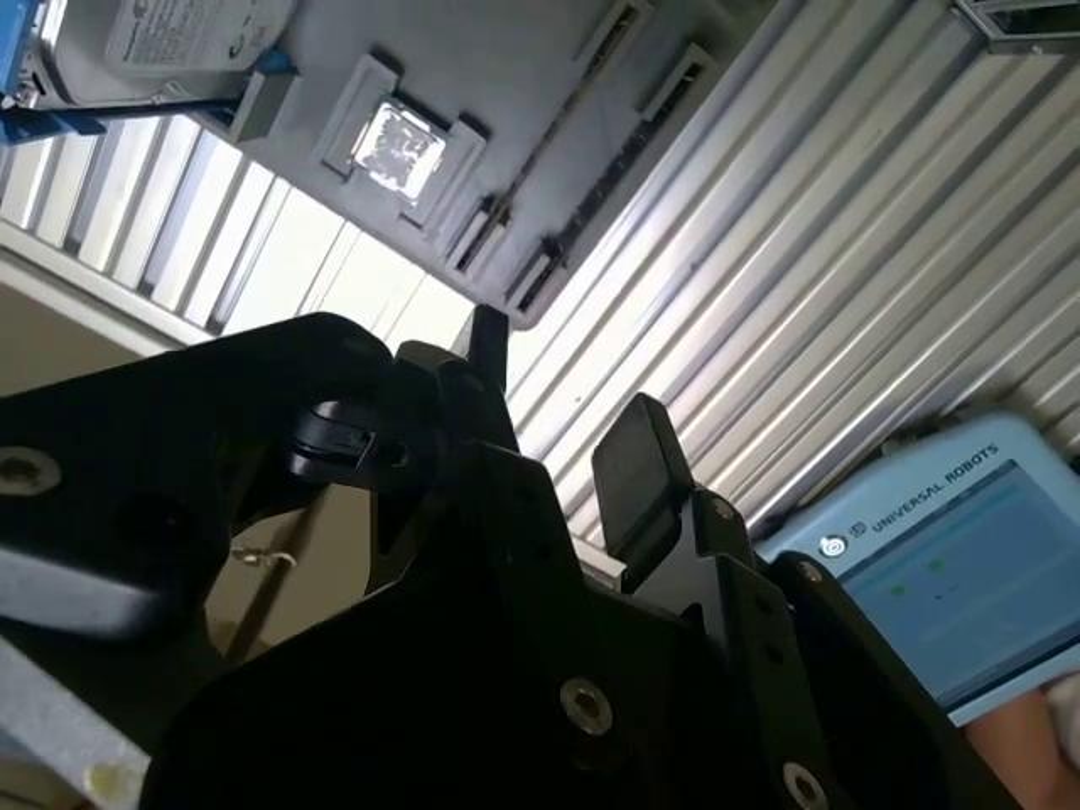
What's the square silver processor chip @ (x=399, y=147)'s width?
Answer: About 3.7 cm.
The square silver processor chip @ (x=399, y=147) — depth?
Answer: About 30.6 cm from the camera.
